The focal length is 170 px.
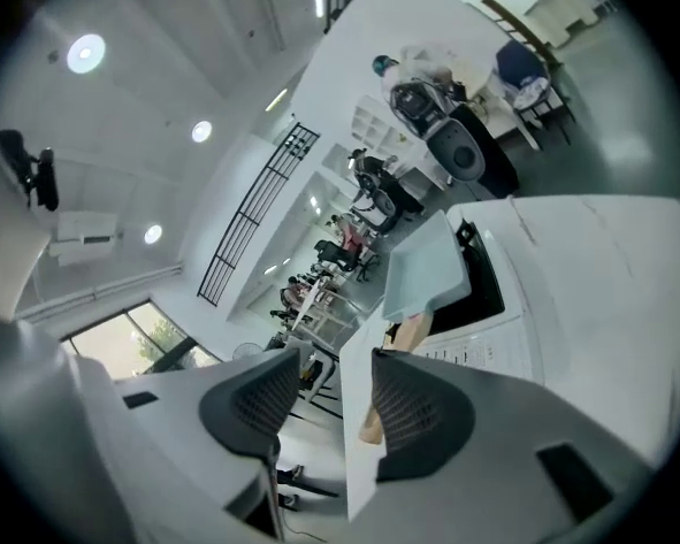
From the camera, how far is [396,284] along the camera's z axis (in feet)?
1.189

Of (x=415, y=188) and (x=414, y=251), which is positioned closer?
(x=414, y=251)

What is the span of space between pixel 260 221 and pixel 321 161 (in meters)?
2.294

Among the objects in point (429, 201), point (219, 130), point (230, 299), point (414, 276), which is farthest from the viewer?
point (230, 299)

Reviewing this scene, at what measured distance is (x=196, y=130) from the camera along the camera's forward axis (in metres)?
2.597

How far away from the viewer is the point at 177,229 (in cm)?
383.4

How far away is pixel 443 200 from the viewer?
2.213 m

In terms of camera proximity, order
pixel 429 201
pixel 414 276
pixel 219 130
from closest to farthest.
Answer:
pixel 414 276
pixel 429 201
pixel 219 130

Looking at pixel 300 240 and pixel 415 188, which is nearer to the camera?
pixel 415 188

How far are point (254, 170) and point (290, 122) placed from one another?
1.804 metres

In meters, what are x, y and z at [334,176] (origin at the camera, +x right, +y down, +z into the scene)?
(-0.141, -2.510, 4.185)

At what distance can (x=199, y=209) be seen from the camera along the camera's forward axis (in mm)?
4056

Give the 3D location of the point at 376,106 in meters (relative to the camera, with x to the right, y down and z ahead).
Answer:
(0.563, -2.420, 1.908)

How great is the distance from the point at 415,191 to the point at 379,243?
1.379 metres

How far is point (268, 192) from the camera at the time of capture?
164.72 inches

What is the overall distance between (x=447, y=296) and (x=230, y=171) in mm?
5674

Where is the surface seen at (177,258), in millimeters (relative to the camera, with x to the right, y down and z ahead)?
(-5173, -379, 4292)

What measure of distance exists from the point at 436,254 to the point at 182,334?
5.901 meters

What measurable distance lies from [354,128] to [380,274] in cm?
277.9

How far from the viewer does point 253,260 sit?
4531 millimetres

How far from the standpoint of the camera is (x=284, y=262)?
506.3 centimetres

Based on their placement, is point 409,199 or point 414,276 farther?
point 409,199

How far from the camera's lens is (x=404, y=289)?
351mm
